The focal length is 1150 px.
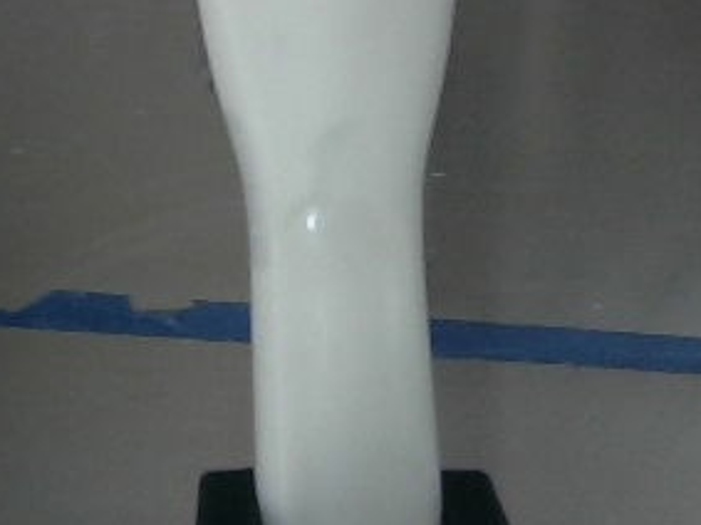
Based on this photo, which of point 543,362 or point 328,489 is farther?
point 543,362

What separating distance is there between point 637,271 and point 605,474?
0.185 ft

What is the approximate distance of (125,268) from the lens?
292 mm

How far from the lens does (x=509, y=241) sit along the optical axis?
1.037ft

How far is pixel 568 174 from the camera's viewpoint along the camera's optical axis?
0.318m

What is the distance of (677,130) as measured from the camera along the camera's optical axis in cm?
32.4

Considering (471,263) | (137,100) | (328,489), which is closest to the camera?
(328,489)

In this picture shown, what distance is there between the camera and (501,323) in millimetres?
318

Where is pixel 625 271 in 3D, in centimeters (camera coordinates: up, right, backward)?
(-0.2, 7.5, -32.5)

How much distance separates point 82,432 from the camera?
0.295 meters

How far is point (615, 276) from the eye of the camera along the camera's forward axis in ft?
1.065

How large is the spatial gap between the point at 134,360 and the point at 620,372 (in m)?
0.133

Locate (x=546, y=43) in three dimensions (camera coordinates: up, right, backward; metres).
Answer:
(0.059, 0.053, -0.312)

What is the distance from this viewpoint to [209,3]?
15.3 centimetres

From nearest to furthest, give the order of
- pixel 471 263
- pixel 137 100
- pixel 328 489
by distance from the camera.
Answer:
1. pixel 328 489
2. pixel 137 100
3. pixel 471 263

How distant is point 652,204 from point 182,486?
149 millimetres

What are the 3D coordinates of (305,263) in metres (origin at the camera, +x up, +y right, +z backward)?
(0.000, -0.006, -0.147)

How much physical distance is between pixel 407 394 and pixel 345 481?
1.3 centimetres

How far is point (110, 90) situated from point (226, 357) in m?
0.076

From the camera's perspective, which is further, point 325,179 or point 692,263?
point 692,263

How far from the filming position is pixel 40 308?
11.37 inches

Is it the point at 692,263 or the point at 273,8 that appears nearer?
the point at 273,8

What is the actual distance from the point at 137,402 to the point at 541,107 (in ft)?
0.436
